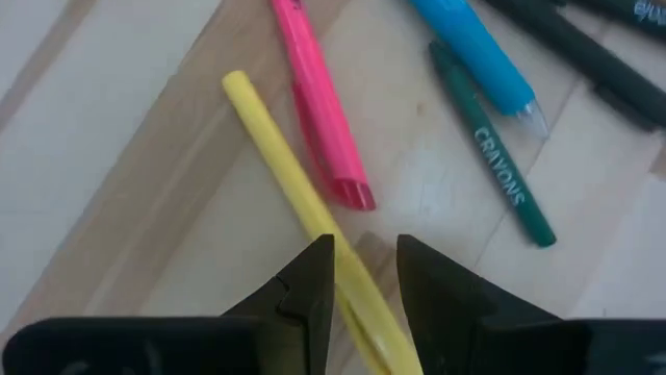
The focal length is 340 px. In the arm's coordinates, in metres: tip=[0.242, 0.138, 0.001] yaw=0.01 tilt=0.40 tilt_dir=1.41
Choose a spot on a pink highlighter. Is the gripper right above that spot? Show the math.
Pink highlighter: at (316, 99)
Going straight down, the gripper lands at: (358, 241)
Error right in the image ~ -0.015 m
Error up in the image ~ 0.050 m
Image right, in the arm's axes = (cos(yaw), sin(yaw)) = (cos(0.01), sin(0.01)) = (1.000, 0.010)
Image up, in the arm's axes = (-sin(yaw), cos(yaw)) = (-0.010, 1.000)
Move = error right * image right + error up * image up = -0.015 * (1.000, 0.010) + 0.050 * (-0.010, 1.000) = (-0.015, 0.050) m
New position = tip + move = (0.242, 0.138) + (-0.015, 0.050) = (0.227, 0.188) m
Length of the move = sqrt((-0.015)**2 + 0.050**2) = 0.052 m
Lined up (within 0.02 m)? 0.052 >= 0.02, so no
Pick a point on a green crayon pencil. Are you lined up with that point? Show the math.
Green crayon pencil: at (500, 178)
Going straight down, the gripper lands at: (358, 241)
Error right in the image ~ 0.053 m
Error up in the image ~ 0.023 m
Image right, in the arm's axes = (cos(yaw), sin(yaw)) = (cos(0.01), sin(0.01)) = (1.000, 0.010)
Image up, in the arm's axes = (-sin(yaw), cos(yaw)) = (-0.010, 1.000)
Move = error right * image right + error up * image up = 0.053 * (1.000, 0.010) + 0.023 * (-0.010, 1.000) = (0.053, 0.024) m
New position = tip + move = (0.242, 0.138) + (0.053, 0.024) = (0.295, 0.162) m
Length of the move = sqrt(0.053**2 + 0.024**2) = 0.058 m
Lined up (within 0.02 m)? 0.058 >= 0.02, so no
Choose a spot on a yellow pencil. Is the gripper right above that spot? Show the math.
Yellow pencil: at (302, 198)
Going straight down, the gripper lands at: (358, 241)
Error right in the image ~ -0.021 m
Error up in the image ~ 0.016 m
Image right, in the arm's axes = (cos(yaw), sin(yaw)) = (cos(0.01), sin(0.01)) = (1.000, 0.010)
Image up, in the arm's axes = (-sin(yaw), cos(yaw)) = (-0.010, 1.000)
Move = error right * image right + error up * image up = -0.021 * (1.000, 0.010) + 0.016 * (-0.010, 1.000) = (-0.021, 0.016) m
New position = tip + move = (0.242, 0.138) + (-0.021, 0.016) = (0.221, 0.154) m
Length of the move = sqrt((-0.021)**2 + 0.016**2) = 0.026 m
Lined up (within 0.02 m)? 0.026 >= 0.02, so no
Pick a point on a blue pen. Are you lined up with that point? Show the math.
Blue pen: at (474, 47)
Going straight down, the gripper lands at: (358, 241)
Error right in the image ~ 0.040 m
Error up in the image ~ 0.070 m
Image right, in the arm's axes = (cos(yaw), sin(yaw)) = (cos(0.01), sin(0.01)) = (1.000, 0.010)
Image up, in the arm's axes = (-sin(yaw), cos(yaw)) = (-0.010, 1.000)
Move = error right * image right + error up * image up = 0.040 * (1.000, 0.010) + 0.070 * (-0.010, 1.000) = (0.039, 0.070) m
New position = tip + move = (0.242, 0.138) + (0.039, 0.070) = (0.281, 0.208) m
Length of the move = sqrt(0.039**2 + 0.070**2) = 0.080 m
Lined up (within 0.02 m)? 0.080 >= 0.02, so no
